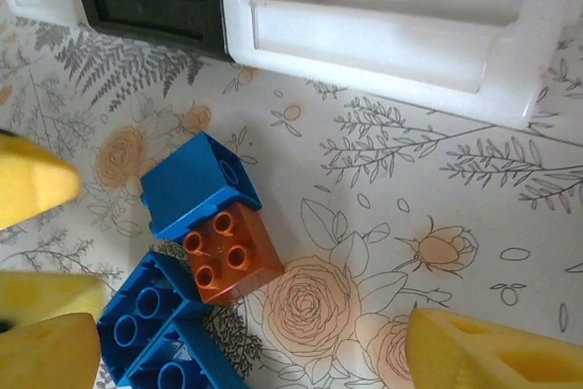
**Question:** If you cut the picture in two and binned the half without the blue brick at pixel column 200, row 179, which half, left or right, did you bin?
**Answer:** right

**Question:** Suppose the image is mirrored top-to-bottom; is the brown-orange lego at pixel column 234, row 259 then positioned higher in it than the blue brick at pixel column 200, row 179?
**Answer:** yes

